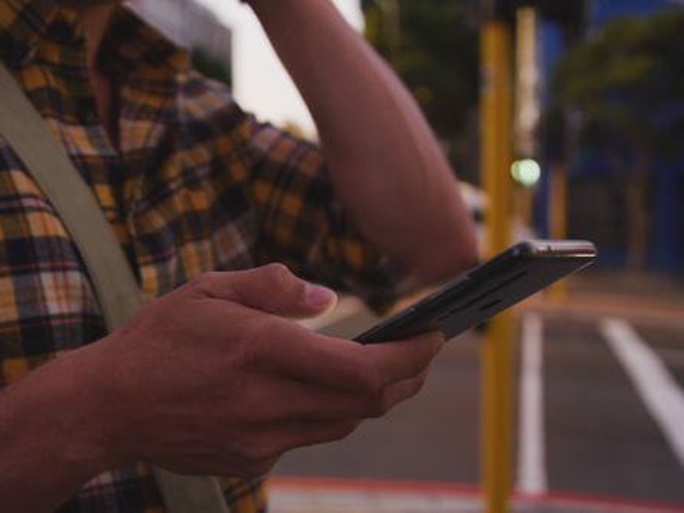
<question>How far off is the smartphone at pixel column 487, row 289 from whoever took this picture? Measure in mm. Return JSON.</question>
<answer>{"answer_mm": 719}</answer>
